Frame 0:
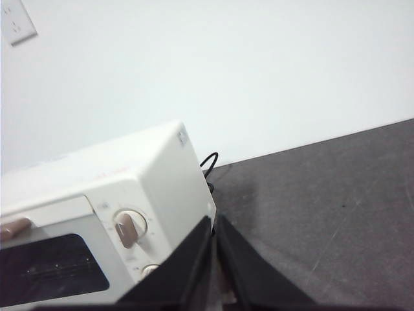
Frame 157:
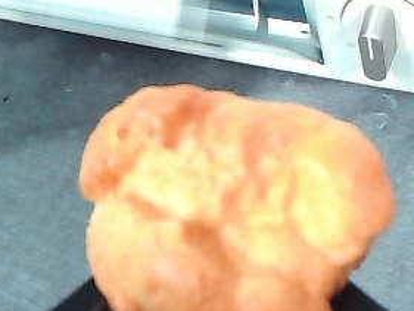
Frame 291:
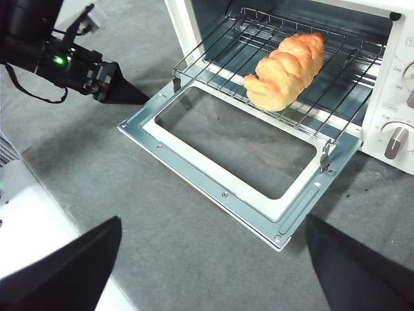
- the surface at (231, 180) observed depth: 37 centimetres
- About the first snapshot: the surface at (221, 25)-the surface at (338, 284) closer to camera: The surface at (338, 284)
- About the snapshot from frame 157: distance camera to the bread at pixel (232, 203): 9 centimetres
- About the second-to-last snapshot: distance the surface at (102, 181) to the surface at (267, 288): 3 centimetres
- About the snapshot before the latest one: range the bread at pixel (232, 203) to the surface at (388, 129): 27 centimetres
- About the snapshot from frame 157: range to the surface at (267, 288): 9 centimetres
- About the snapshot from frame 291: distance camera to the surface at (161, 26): 65 centimetres
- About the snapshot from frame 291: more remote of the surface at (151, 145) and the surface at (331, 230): The surface at (151, 145)
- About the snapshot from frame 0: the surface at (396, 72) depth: 63 centimetres
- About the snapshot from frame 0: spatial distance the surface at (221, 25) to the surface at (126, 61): 24 centimetres
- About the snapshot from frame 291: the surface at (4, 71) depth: 69 centimetres
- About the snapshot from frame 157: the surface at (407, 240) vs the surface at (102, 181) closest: The surface at (102, 181)
